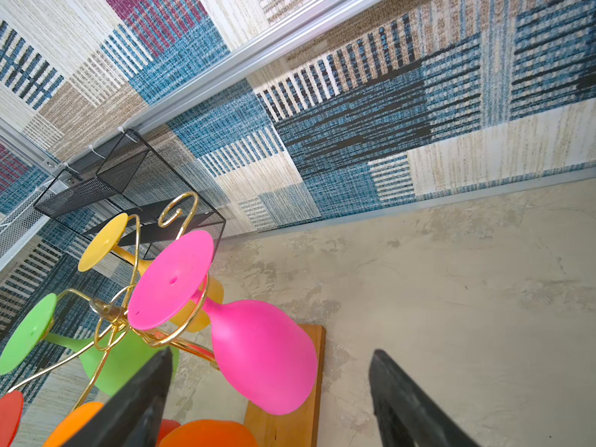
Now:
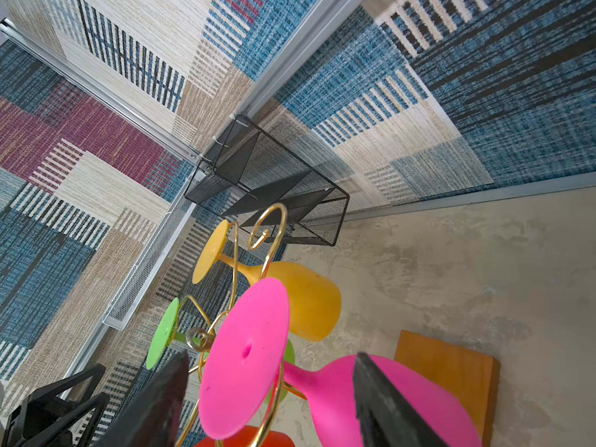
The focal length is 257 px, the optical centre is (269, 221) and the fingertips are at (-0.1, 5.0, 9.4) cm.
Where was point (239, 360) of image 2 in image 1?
[168, 284]
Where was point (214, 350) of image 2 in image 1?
[142, 285]
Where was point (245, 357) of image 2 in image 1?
[173, 282]
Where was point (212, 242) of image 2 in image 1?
[104, 234]
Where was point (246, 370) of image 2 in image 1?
[175, 289]
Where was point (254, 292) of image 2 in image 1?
[177, 245]
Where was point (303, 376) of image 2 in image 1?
[212, 304]
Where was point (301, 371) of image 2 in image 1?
[211, 301]
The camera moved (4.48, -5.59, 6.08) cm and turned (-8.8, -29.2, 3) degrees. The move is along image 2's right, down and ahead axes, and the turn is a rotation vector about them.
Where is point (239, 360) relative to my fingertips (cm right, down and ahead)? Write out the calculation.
Same point in image 1: (168, 284)
Lens distortion: small
With the camera's turn undone = (168, 284) rotated by (8.8, 29.2, -3) degrees = (307, 242)
Shift in y = 242 − 360 = -118 px
Pixels from centre = 242 − 221 = 21 px
Depth = (focal length × move down − pixels from centre × move ahead) ÷ shift = (257 × (-5.59) − 21 × 6.08) ÷ (-118) = (-1436.63 − 127.68) ÷ (-118) = -1564.31 ÷ (-118) = 13.3 cm
Right of the camera ≈ -1.6 cm
Down from the camera ≈ 6.7 cm
Offset = (right, down, depth) − fingertips = (-1.6, 6.7, 13.3) − (-0.1, 5.0, 9.4) = (-1.5, 1.7, 3.9) cm
Is that point where the fingertips would close? no
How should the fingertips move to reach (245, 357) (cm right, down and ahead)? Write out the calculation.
Same point in image 1: (173, 282)
Lens distortion: small
With the camera's turn undone = (173, 282) rotated by (8.8, 29.2, -3) degrees = (311, 240)
Shift in y = 240 − 357 = -117 px
Pixels from centre = 240 − 221 = 19 px
Depth = (focal length × move down − pixels from centre × move ahead) ÷ shift = (257 × (-5.59) − 19 × 6.08) ÷ (-117) = (-1436.63 − 115.52) ÷ (-117) = -1552.15 ÷ (-117) = 13.3 cm
Right of the camera ≈ -1.3 cm
Down from the camera ≈ 6.6 cm
Offset = (right, down, depth) − fingertips = (-1.3, 6.6, 13.3) − (-0.1, 5.0, 9.4) = (-1.2, 1.6, 3.9) cm
Is that point where the fingertips would close? no
